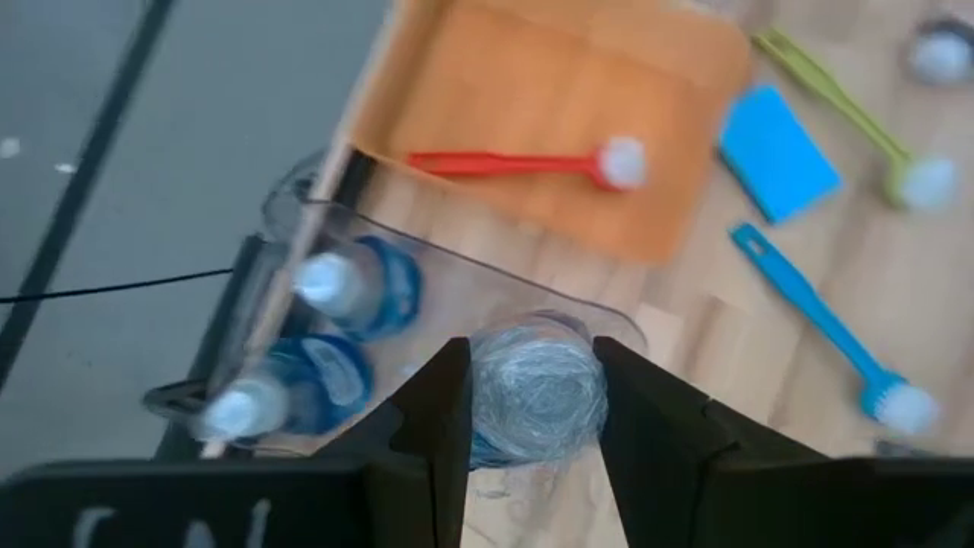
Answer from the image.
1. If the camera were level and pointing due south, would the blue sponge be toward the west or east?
west
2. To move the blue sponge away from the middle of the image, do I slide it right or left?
right
